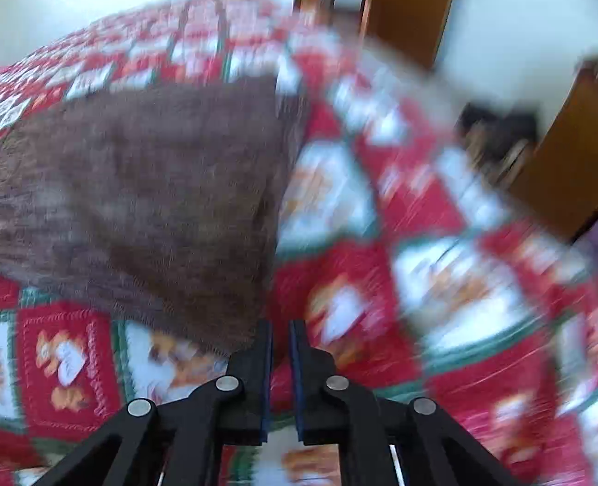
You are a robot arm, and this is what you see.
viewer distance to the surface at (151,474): 4.3 centimetres.
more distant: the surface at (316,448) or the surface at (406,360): The surface at (406,360).
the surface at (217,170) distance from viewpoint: 19.7 centimetres.
